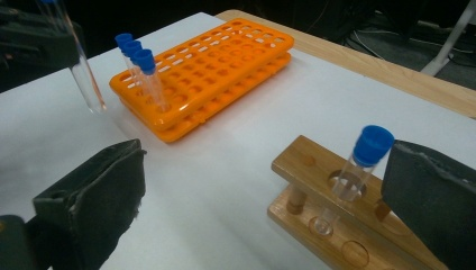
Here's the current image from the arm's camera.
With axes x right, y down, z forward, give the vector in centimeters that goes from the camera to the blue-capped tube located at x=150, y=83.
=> -8.5, -5.0, 23.9
